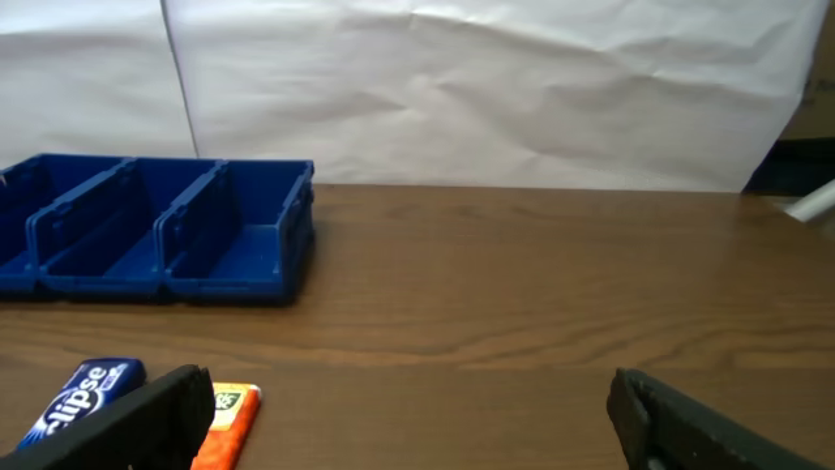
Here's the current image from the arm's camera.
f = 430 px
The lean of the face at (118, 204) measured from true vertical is 1 degree.
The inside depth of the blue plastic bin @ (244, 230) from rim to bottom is 3.2 inches.
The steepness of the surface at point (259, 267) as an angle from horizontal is 1 degree.
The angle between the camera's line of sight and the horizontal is 30 degrees.
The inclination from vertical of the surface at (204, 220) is 1 degree.
